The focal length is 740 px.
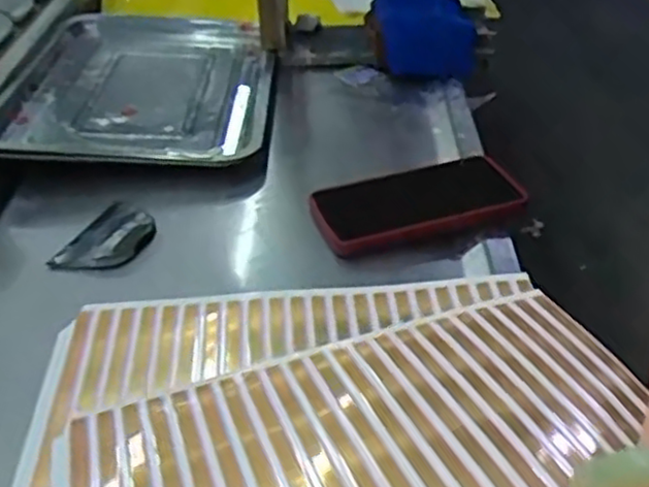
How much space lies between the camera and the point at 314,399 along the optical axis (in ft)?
1.439

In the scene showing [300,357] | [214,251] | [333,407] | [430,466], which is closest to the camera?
[430,466]

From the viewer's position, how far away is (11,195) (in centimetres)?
63.6

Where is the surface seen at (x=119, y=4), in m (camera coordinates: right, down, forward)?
(-0.312, -0.363, 1.145)

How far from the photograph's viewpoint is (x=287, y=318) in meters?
0.510

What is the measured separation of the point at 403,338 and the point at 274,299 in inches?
3.93

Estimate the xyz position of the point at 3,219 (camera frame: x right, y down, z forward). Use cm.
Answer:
(-26.7, -2.0, 62.0)

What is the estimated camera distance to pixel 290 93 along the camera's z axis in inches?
31.38

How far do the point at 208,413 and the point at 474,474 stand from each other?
15.2 centimetres

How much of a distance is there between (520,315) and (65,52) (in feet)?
1.956

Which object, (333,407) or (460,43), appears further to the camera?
(460,43)

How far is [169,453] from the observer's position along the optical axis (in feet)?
1.298

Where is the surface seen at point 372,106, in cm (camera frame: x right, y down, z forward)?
(5.1, -14.2, 77.8)

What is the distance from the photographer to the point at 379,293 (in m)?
0.534

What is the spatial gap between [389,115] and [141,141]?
0.254m

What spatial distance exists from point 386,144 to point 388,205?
11.1cm

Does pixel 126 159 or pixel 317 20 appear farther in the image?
pixel 317 20

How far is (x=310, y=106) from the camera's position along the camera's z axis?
773 millimetres

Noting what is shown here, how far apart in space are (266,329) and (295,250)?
0.536ft

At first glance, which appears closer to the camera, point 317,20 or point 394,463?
point 394,463

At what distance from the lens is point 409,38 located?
86.2 cm

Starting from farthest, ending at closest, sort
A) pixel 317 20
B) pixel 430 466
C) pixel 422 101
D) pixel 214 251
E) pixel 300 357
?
pixel 317 20 → pixel 422 101 → pixel 214 251 → pixel 300 357 → pixel 430 466

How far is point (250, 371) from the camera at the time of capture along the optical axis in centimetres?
46.3
